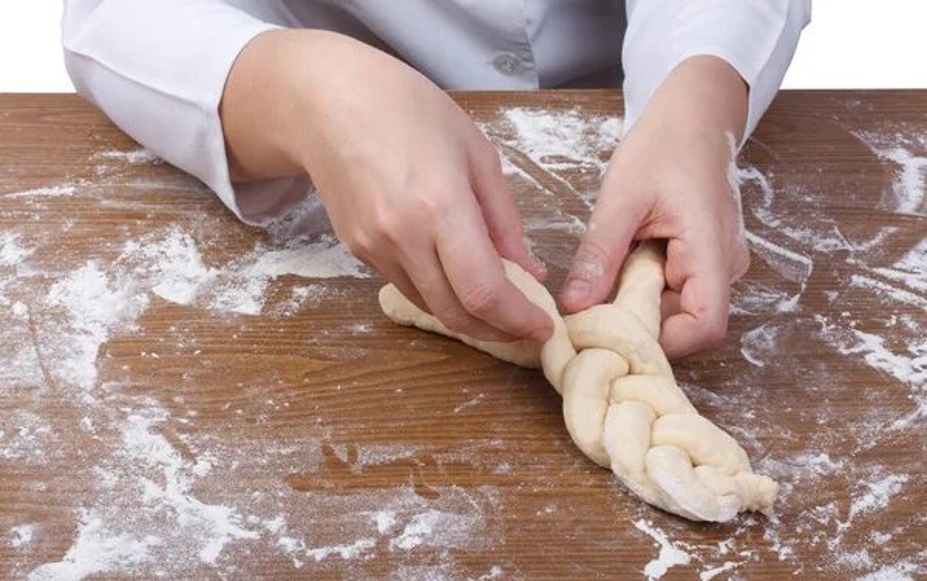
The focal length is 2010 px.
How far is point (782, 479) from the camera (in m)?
1.017
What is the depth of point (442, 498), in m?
1.000
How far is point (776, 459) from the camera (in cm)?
103.0
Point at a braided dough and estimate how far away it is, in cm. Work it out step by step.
Position in the image: (624, 394)
Opposite edges: (387, 286), (770, 512)
Apparent span = √((770 − 387)² + (512 − 286)²) = 445 px
Actual span ≈ 23.0 cm
Depth = focal length × actual span / apparent span = 2010 × 23.0 / 445 = 103.9 cm
